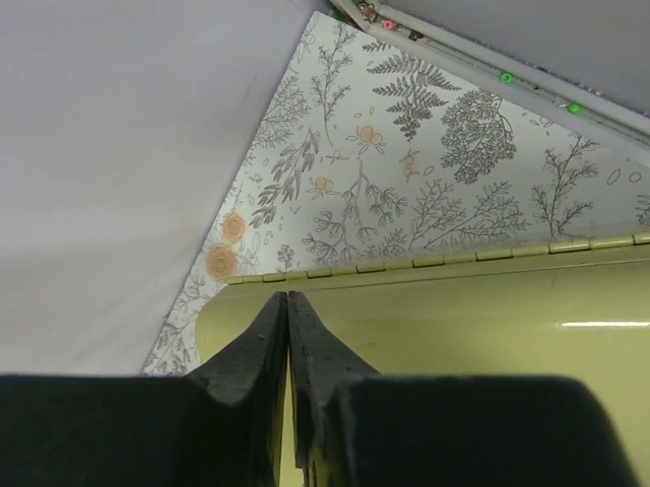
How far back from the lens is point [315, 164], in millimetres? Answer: About 396 millimetres from the camera.
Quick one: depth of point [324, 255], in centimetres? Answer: 39.7 centimetres, roughly.
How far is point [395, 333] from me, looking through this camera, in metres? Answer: That's 0.164 metres.
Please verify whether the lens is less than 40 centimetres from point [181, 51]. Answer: Yes.
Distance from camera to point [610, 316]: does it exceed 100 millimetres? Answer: Yes.
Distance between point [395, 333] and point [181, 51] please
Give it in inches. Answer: My estimate is 9.8 inches.
